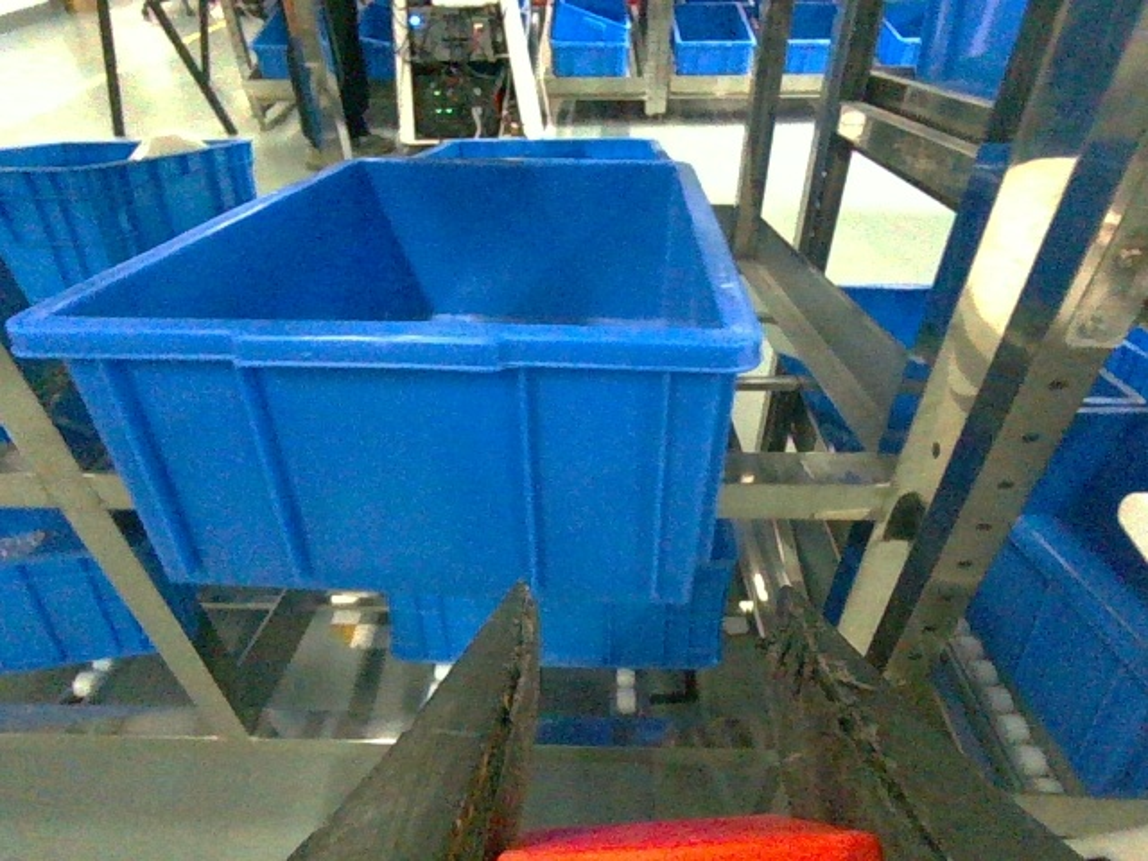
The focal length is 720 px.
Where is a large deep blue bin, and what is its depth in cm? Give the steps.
Pixel: (408, 395)
Endpoints: (71, 367), (735, 383)
Size in pixels = √((735 - 71)² + (383 - 367)²) = 664 px
Real size ≈ 31.9 cm
Depth = focal length · real size / size in pixels = 720 · 31.9 / 664 = 34.6 cm
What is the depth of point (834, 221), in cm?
106.5
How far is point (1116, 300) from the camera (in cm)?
47.5
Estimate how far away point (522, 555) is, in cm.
39.3
